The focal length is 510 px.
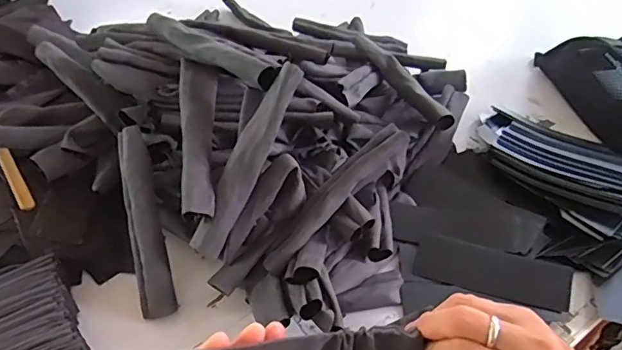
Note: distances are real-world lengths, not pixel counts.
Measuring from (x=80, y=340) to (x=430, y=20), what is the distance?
101.6cm

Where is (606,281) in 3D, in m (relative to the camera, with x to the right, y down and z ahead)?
(0.300, 0.109, 0.515)

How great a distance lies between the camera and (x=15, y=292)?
18.97 inches

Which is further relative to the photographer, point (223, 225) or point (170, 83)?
point (170, 83)

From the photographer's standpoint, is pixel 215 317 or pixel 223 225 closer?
pixel 223 225

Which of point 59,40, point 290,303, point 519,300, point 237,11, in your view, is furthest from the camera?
point 237,11

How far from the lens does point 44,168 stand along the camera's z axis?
536 mm

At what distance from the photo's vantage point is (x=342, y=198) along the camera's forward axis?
0.488m

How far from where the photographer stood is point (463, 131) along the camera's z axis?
731 mm

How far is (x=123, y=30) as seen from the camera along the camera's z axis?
0.571 meters

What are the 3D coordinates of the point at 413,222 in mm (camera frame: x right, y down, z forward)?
(114, 53, 563)

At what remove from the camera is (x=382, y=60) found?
66.2 centimetres

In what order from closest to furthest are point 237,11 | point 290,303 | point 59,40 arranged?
point 290,303 < point 59,40 < point 237,11

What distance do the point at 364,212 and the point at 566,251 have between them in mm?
230

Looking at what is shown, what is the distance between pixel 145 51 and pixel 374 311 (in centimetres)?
36.4

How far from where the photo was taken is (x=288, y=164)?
46.1cm

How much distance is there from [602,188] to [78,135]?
57.1cm

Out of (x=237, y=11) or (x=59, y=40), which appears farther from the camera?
(x=237, y=11)

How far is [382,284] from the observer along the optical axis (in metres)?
0.514

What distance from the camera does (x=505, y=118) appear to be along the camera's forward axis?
67.6 centimetres

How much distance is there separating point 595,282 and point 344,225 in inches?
10.42

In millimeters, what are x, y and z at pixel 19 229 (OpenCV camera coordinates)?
(-303, 56, 526)

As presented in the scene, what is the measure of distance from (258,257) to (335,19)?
2.804 ft
